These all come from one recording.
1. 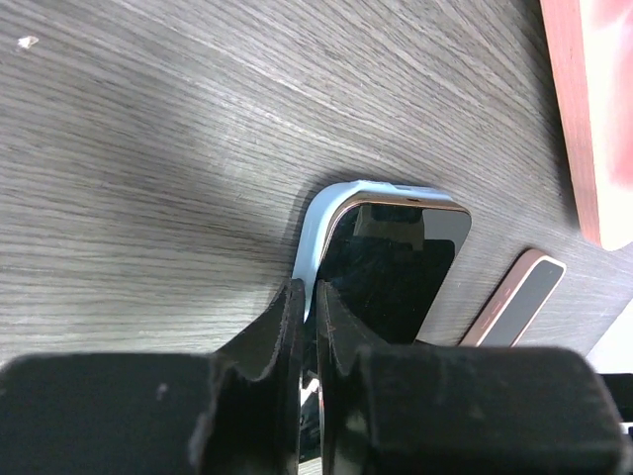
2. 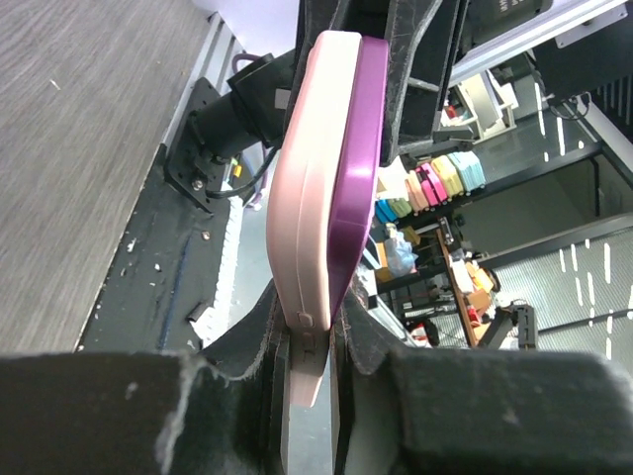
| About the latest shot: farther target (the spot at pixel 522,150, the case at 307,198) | The spot at pixel 522,150 |
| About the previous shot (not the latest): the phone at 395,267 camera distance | 16cm |
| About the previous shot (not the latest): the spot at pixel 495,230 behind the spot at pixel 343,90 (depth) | 11cm |
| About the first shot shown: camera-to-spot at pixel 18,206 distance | 9cm |
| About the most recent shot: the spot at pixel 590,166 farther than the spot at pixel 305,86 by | 412cm |
